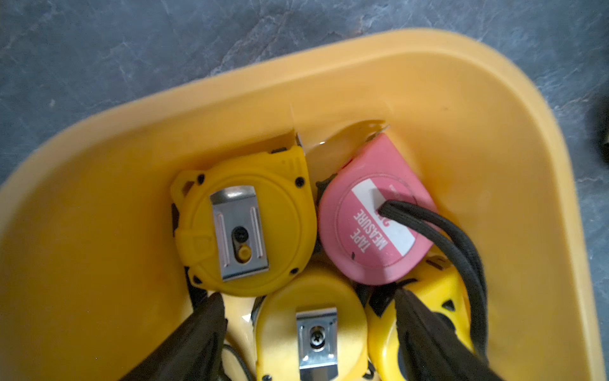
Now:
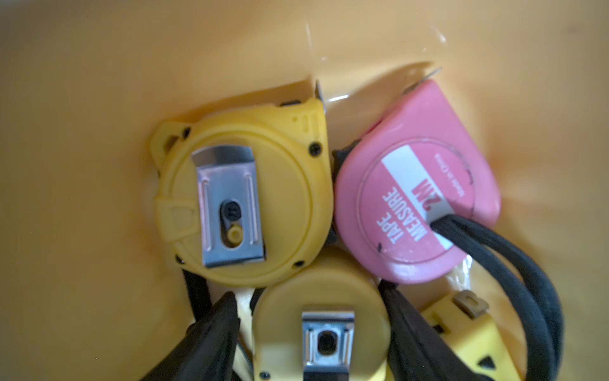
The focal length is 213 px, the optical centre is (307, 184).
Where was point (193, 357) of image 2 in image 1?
on the gripper
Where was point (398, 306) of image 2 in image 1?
on the gripper
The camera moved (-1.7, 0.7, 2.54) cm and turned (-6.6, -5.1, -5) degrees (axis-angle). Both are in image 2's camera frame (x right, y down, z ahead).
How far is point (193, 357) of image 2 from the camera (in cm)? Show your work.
Match in image 1: it moves with the camera, so can't triangulate
Depth by eye ≈ 6.3 cm
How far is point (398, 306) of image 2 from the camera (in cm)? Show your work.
Match in image 1: it moves with the camera, so can't triangulate
Depth by eye ≈ 8.1 cm
